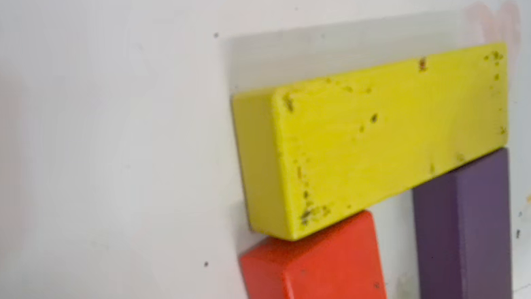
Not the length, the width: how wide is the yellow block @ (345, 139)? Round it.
Somewhere near 3 centimetres.
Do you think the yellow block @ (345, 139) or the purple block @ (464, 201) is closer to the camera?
The yellow block.
